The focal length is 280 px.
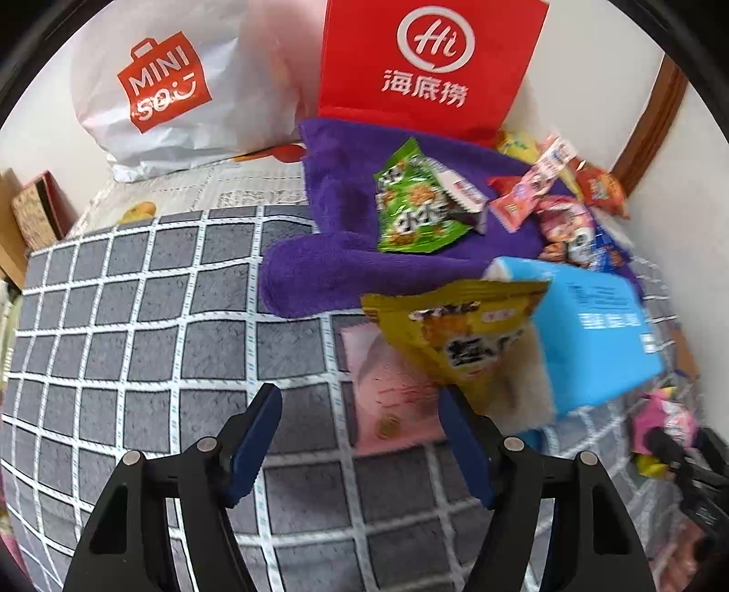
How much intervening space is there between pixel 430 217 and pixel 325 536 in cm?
19.1

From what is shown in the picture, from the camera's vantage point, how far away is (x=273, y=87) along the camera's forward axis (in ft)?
0.657

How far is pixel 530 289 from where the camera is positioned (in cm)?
8.3

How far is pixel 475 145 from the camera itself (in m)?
0.265

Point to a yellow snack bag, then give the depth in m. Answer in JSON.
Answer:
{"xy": [460, 332], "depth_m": 0.099}

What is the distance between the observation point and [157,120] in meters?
0.166

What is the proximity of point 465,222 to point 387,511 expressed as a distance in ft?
0.645

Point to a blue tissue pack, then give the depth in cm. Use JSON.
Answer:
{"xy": [597, 337], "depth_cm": 10.7}

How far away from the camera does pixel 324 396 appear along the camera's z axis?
0.133m

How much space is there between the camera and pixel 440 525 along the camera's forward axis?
0.103 meters

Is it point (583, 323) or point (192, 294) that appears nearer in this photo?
point (583, 323)

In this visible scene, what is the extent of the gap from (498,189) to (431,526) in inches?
12.18

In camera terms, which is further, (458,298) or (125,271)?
(125,271)

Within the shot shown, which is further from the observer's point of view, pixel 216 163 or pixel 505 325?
pixel 216 163

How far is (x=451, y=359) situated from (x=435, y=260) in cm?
5.8

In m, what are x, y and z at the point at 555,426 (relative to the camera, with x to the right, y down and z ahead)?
(0.124, 0.070, 0.136)

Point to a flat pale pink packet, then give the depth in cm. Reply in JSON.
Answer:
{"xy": [392, 391], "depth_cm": 12.0}

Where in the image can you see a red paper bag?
(433, 64)

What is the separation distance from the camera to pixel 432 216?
17.4 centimetres

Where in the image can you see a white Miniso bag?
(172, 87)

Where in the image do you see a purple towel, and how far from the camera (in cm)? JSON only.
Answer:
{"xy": [341, 218], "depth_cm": 15.3}

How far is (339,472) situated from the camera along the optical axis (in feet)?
0.374

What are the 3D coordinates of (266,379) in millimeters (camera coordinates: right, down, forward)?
(-47, 32, 134)
